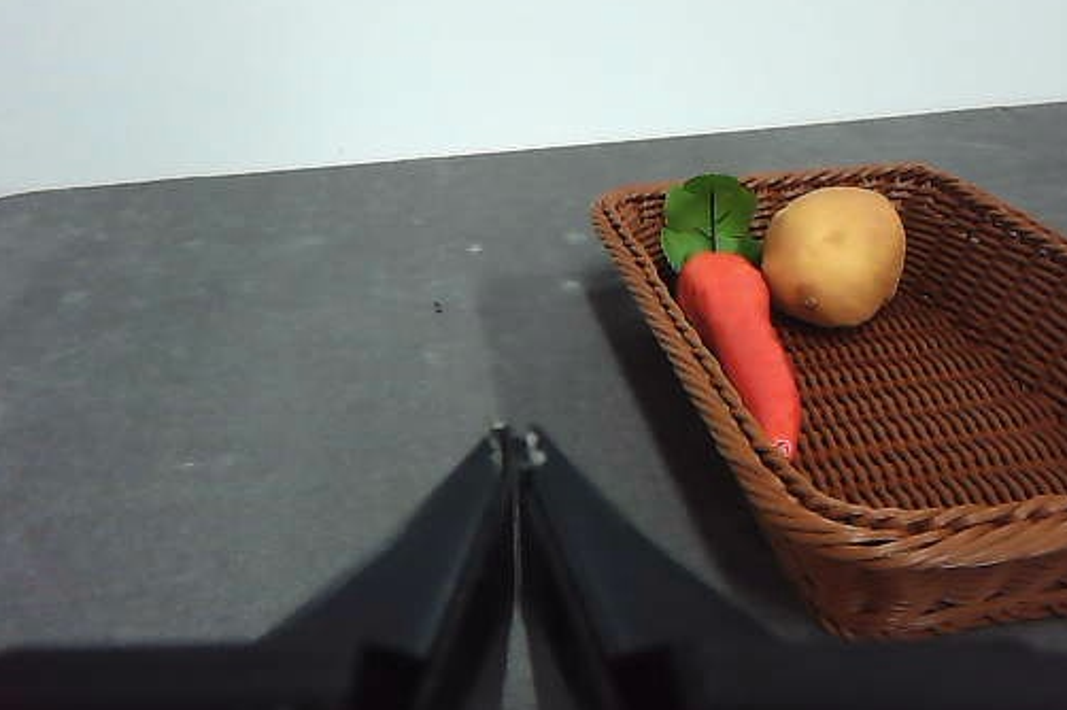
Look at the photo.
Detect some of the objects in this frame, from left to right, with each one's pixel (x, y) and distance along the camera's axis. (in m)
red carrot with leaves: [721, 290]; 0.432 m
yellow potato: [834, 256]; 0.436 m

